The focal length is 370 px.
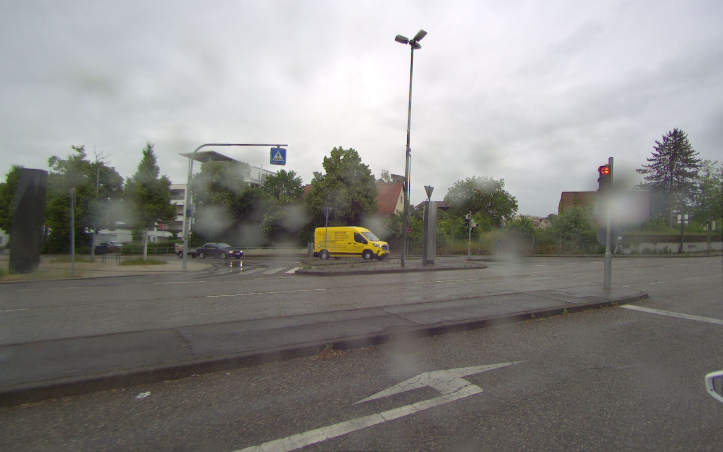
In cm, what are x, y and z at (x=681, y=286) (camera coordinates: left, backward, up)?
(-943, -1102, -164)

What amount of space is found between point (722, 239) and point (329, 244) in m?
46.5

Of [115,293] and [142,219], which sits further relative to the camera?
[142,219]

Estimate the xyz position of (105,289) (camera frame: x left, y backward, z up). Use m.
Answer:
(6.16, -8.83, -1.39)

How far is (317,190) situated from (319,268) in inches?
1126

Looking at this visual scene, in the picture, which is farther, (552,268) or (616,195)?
(616,195)

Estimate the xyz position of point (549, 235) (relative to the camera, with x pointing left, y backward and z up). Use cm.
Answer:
(-1803, -3617, -65)

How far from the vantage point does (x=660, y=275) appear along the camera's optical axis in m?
13.9

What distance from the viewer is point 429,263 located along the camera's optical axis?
17.1 meters

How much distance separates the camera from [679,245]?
36.9 m

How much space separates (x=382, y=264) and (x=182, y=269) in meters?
8.82

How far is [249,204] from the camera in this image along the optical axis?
43574mm

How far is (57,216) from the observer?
2705 cm

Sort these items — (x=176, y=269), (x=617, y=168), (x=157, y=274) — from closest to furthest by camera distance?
(x=617, y=168), (x=157, y=274), (x=176, y=269)

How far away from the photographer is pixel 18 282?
10.1 m

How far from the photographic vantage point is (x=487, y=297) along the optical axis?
304 inches

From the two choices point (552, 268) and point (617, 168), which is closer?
point (617, 168)

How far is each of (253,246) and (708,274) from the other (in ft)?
134

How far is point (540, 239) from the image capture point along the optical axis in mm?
35574

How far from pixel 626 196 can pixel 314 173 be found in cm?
5636

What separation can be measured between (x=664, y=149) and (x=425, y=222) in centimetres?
6567

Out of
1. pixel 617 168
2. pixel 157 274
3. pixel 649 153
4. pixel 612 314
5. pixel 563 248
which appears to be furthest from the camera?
pixel 649 153

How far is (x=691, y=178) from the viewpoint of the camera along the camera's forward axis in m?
58.3
